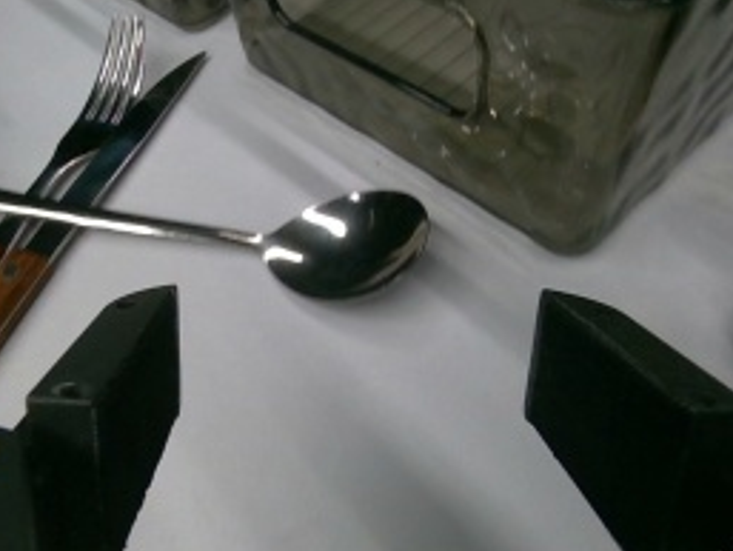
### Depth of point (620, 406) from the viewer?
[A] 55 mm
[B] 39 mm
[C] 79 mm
C

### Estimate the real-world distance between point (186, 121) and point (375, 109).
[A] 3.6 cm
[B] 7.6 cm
B

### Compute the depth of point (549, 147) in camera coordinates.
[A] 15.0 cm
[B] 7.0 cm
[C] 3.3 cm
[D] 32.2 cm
A

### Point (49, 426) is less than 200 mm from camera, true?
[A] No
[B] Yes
B

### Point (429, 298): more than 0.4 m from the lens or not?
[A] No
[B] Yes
A

